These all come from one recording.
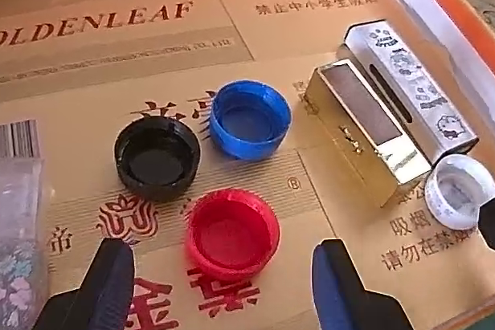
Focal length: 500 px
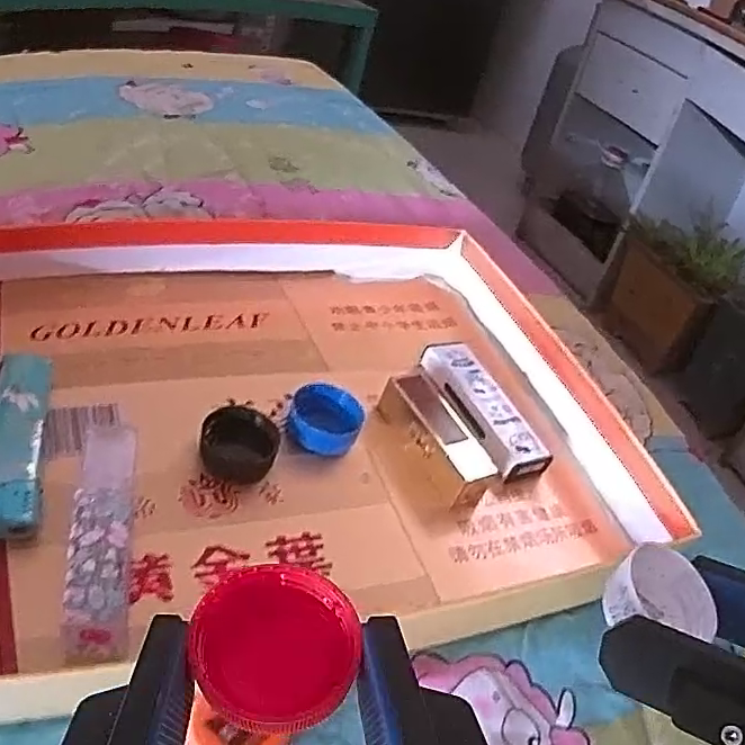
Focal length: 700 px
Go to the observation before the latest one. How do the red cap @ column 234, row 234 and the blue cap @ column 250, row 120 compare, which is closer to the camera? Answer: The red cap.
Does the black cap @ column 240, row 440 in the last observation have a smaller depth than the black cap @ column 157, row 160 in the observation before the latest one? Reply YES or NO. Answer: NO.
